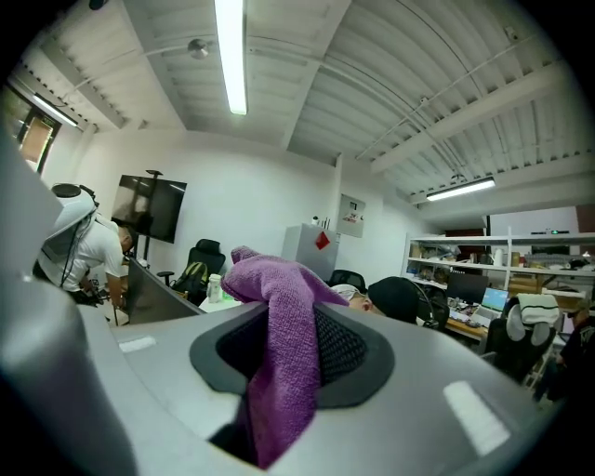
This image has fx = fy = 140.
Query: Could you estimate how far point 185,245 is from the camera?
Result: ~154.2 centimeters
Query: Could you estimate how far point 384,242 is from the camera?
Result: ~224.6 centimeters
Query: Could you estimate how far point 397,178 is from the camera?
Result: ~216.9 centimeters
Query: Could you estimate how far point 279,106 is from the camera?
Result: ~130.0 centimeters
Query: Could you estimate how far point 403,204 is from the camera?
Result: ~248.0 centimeters
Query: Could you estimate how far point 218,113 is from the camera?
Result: ~141.1 centimeters
